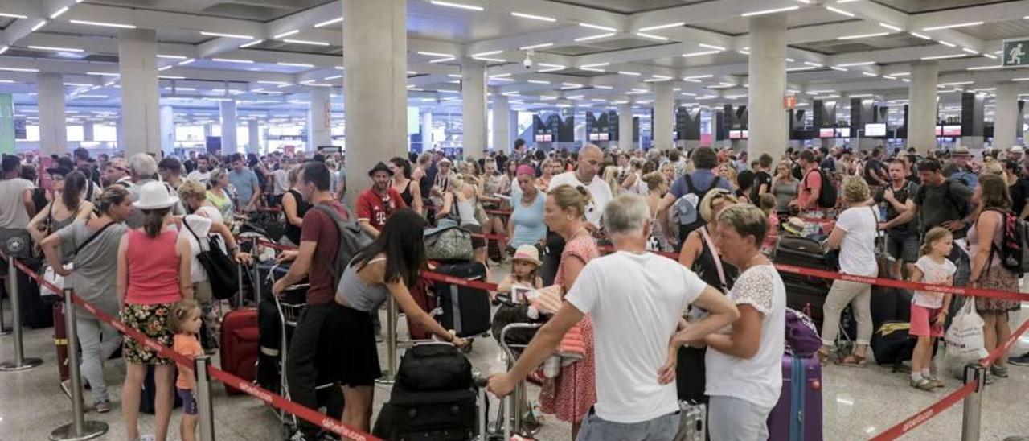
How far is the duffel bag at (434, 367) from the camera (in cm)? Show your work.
Edges: (395, 377), (472, 375)
True size: about 37.7 cm
Size in the image = sqrt((472 - 395)^2 + (377 - 375)^2) = 77 px
Focal length: about 800 px
Depth = focal length * true size / size in the image = 800 * 37.7 / 77 = 391.7 cm
